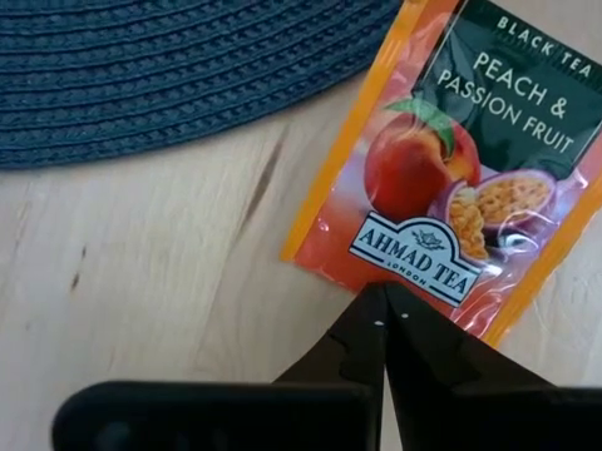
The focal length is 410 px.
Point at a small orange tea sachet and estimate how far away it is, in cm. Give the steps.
Pixel: (497, 130)
Opposite edges: (352, 113), (582, 228)
Span in pixels = sqrt((582 - 352)^2 + (228 - 113)^2) = 257 px
Physical span: about 6.5 cm
Distance from the camera = focal length * physical span / span in pixels = 410 * 6.5 / 257 = 10.4 cm
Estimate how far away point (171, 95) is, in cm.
10.3
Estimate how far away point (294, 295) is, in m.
0.106
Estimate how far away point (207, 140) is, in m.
0.106
